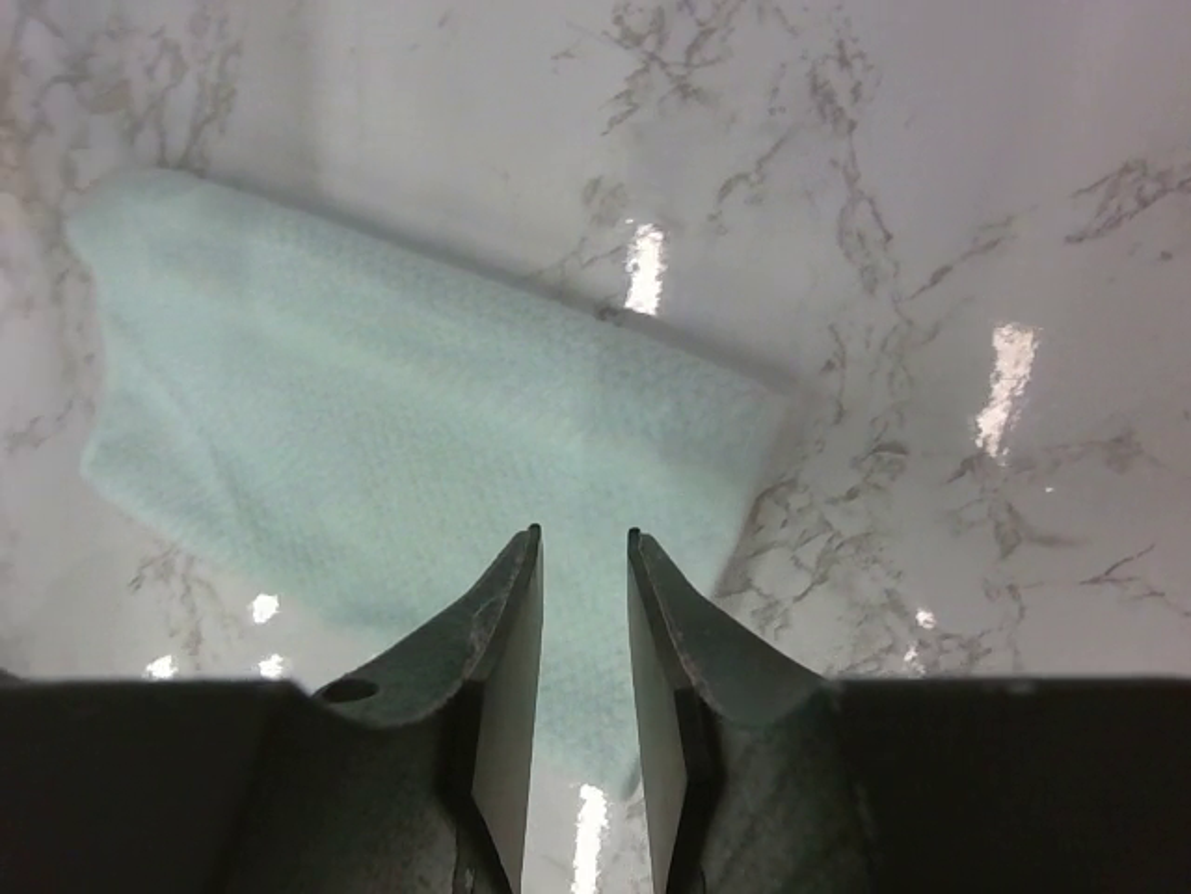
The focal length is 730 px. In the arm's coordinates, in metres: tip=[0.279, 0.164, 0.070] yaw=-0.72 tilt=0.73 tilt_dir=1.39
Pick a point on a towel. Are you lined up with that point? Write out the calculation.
Towel: at (341, 414)
Where the gripper would land if it went straight down: (664, 482)
Offset right in the picture ≈ -0.106 m
Offset up in the picture ≈ 0.011 m
Picture right, in the arm's axes = (cos(yaw), sin(yaw)) = (cos(-0.72), sin(-0.72)) = (0.752, -0.659)
Picture up, in the arm's axes = (-sin(yaw), cos(yaw)) = (0.659, 0.752)
Move = offset right * picture right + offset up * picture up = -0.106 * (0.752, -0.659) + 0.011 * (0.659, 0.752) = (-0.072, 0.078) m
New position = tip + move = (0.279, 0.164) + (-0.072, 0.078) = (0.207, 0.242) m
Distance to move = sqrt((-0.072)^2 + 0.078^2) = 0.106 m
Lined up (within 0.02 m)? 0.106 >= 0.02, so no
